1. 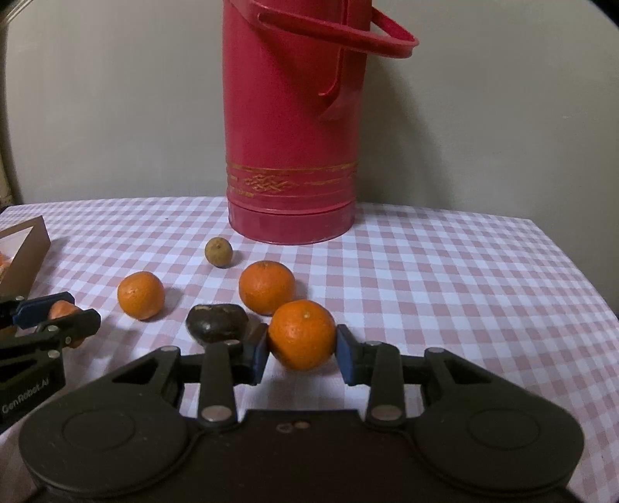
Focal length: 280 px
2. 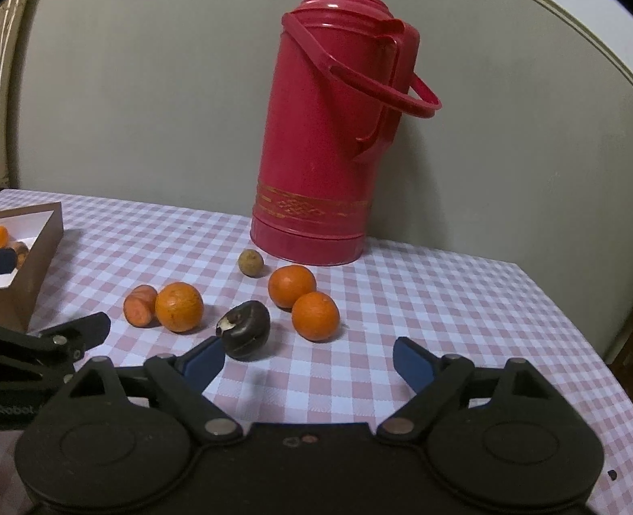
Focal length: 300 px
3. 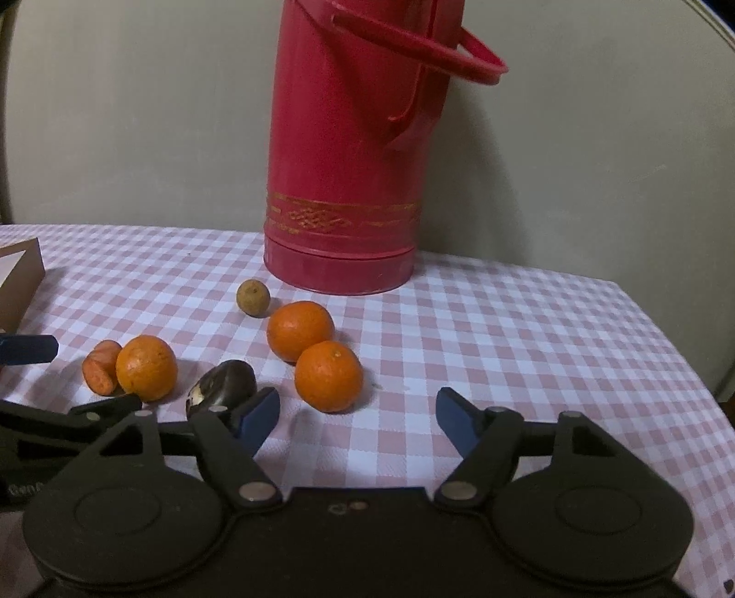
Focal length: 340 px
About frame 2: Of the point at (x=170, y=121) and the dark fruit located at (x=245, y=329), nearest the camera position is the dark fruit located at (x=245, y=329).
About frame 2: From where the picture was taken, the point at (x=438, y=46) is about 354 mm away.
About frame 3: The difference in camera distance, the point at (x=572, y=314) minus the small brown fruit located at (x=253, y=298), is 67 mm.
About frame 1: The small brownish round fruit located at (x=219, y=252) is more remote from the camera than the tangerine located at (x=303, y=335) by 124 mm.
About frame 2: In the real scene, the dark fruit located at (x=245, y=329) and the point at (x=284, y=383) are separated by 44 mm, point to point.
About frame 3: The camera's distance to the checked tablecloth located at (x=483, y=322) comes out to 278 mm.
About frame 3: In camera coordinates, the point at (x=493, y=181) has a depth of 367 mm.
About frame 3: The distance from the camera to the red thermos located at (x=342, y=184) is 246 mm.
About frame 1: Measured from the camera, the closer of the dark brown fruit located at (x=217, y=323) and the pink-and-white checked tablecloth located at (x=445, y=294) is the dark brown fruit.
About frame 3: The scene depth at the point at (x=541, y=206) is 375 mm.
